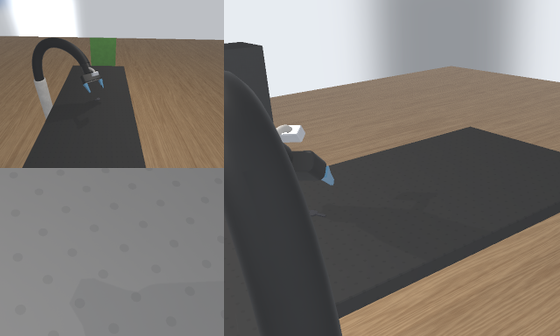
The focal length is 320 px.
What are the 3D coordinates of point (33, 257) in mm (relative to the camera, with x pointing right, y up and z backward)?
(-48, -3, -190)

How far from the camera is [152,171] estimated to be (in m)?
0.241

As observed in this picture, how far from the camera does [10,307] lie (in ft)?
0.566

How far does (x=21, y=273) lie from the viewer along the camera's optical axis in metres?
0.184

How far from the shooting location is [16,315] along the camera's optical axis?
0.561ft

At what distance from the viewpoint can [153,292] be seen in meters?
0.192

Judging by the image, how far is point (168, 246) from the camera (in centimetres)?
21.0

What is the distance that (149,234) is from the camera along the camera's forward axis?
212 mm

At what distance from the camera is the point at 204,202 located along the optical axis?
0.234 m

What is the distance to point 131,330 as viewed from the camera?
0.178 meters
